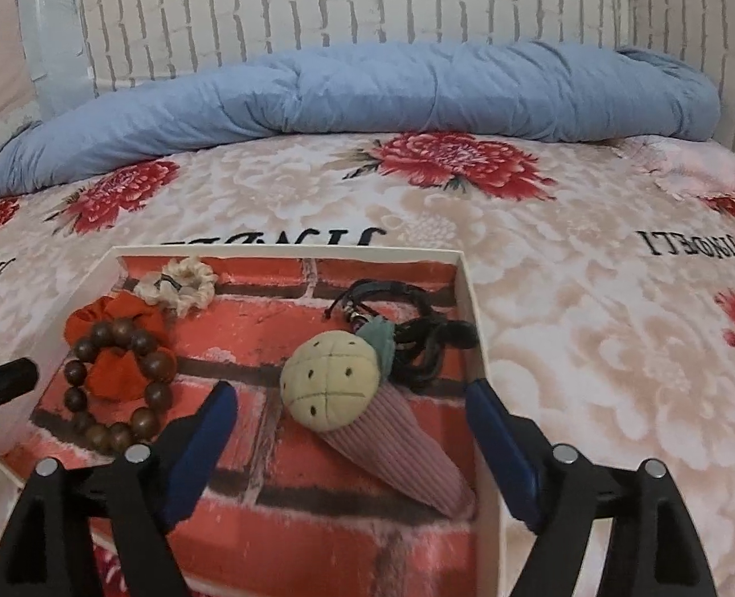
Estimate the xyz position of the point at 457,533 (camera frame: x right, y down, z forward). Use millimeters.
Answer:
(46, 117, 143)

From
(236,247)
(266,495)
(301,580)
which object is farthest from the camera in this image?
(236,247)

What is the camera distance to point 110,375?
0.18m

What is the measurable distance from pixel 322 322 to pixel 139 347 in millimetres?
131

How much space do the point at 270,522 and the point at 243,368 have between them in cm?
10.6

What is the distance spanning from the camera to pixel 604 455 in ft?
0.52

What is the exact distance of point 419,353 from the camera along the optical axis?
19.1cm

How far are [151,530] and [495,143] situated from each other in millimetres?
634

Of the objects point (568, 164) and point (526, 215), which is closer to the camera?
point (526, 215)

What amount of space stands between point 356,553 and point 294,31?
1.08 metres

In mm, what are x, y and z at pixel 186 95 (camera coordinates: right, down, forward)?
(-346, -392, 529)

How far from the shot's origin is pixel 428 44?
2.000 feet

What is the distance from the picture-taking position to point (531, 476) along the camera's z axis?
0.228 ft

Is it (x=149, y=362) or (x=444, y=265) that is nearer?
(x=149, y=362)

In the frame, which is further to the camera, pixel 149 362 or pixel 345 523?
pixel 149 362

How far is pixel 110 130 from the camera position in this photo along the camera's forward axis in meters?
0.53

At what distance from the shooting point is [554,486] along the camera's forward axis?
0.214 ft

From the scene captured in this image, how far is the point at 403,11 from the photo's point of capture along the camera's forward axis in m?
0.73

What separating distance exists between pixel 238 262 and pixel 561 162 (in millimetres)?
519

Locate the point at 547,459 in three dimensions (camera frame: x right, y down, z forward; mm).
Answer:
(45, 40, 72)

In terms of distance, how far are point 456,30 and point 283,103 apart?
625 millimetres

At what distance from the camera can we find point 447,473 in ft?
0.51

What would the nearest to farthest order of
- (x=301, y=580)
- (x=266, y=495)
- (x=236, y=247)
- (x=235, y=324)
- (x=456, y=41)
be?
(x=301, y=580)
(x=266, y=495)
(x=235, y=324)
(x=236, y=247)
(x=456, y=41)
